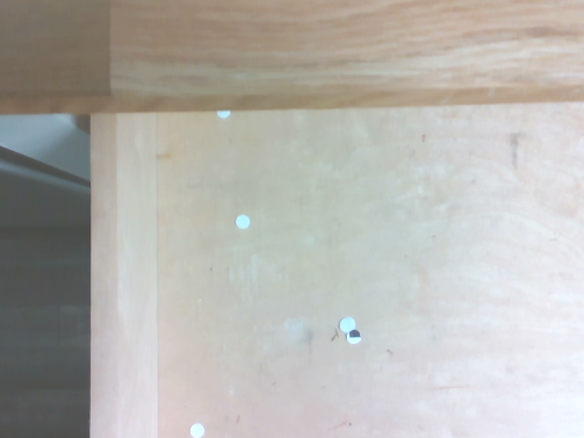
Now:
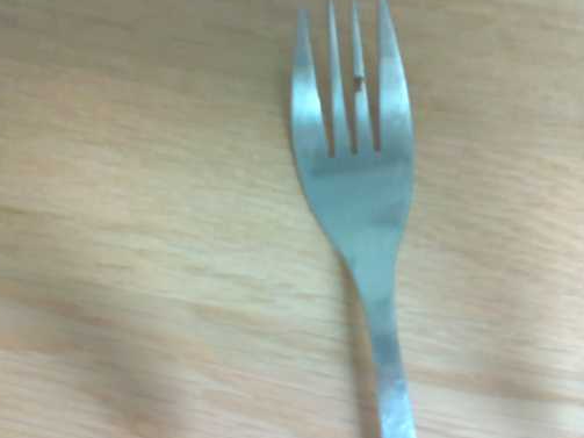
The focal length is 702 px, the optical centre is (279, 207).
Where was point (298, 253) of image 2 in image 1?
out of view
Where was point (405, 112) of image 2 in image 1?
out of view
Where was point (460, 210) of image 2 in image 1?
out of view
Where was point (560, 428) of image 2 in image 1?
out of view
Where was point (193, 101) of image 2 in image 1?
out of view
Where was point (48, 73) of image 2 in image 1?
out of view
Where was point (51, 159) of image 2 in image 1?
out of view
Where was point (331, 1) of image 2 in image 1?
out of view
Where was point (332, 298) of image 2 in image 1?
out of view
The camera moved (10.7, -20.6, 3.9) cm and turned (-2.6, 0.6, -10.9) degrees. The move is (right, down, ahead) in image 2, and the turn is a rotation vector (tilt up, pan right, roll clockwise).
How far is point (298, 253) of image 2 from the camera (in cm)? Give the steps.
Match in image 1: out of view, so can't triangulate
Estimated depth: about 17.2 cm
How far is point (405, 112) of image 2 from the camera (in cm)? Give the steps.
Match in image 1: out of view, so can't triangulate
Estimated depth: about 17.0 cm
